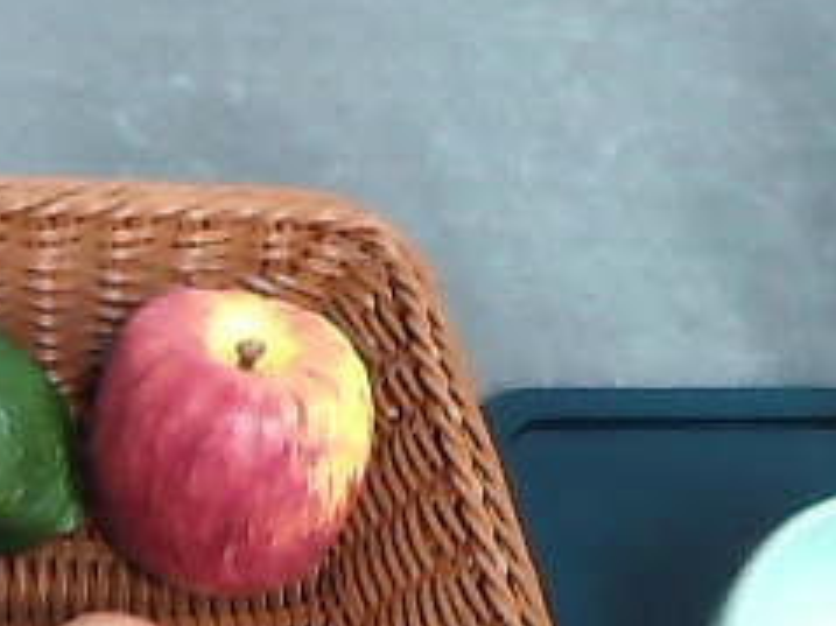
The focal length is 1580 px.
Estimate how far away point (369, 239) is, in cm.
43.7
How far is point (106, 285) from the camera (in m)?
0.432
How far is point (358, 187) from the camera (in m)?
0.540
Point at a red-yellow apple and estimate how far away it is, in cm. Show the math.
Position in the image: (236, 396)
Edge pixels: (192, 588), (264, 300)
Size in the image = sqrt((264 - 192)^2 + (588 - 300)^2) = 297 px
Actual size: about 7.4 cm
Depth = focal length * actual size / size in the image = 1580 * 7.4 / 297 = 39.4 cm
